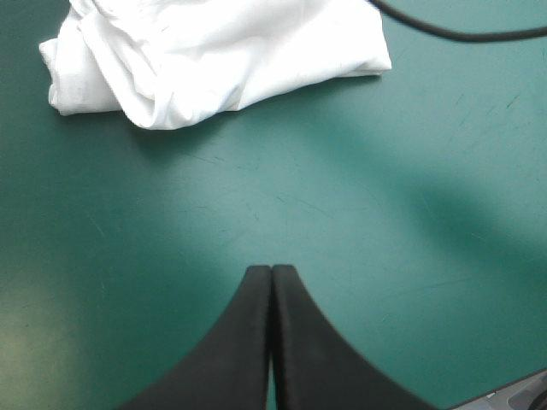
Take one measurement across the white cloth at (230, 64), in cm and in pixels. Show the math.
Real span: about 28.6 cm
Opposite edges: (46, 64), (390, 64)
Apparent span = 390 - 46 = 344 px
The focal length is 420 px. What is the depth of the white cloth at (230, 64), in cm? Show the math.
Distance from the camera = focal length * real span / apparent span = 420 * 28.6 / 344 = 34.9 cm
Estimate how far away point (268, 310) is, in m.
0.093
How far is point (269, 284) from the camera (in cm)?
10.2
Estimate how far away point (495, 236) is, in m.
0.368
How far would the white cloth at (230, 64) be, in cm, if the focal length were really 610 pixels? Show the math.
Distance from the camera = focal length * real span / apparent span = 610 * 28.6 / 344 = 50.7 cm
